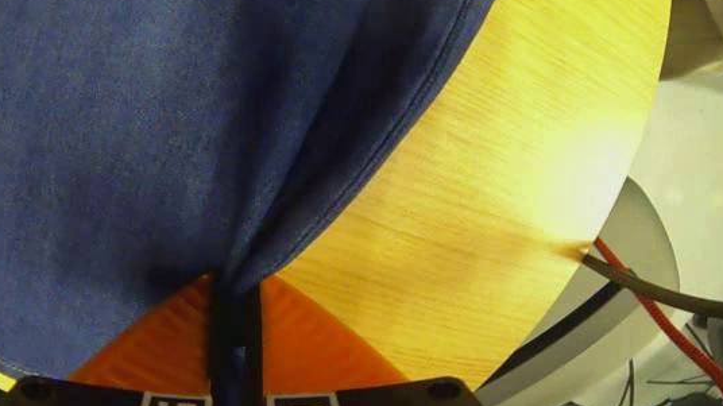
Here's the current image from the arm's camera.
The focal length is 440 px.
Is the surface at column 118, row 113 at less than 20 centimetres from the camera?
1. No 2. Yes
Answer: 2
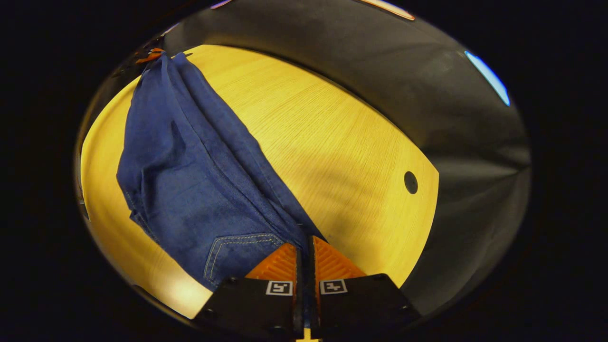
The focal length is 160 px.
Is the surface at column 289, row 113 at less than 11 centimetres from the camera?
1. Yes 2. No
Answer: 2
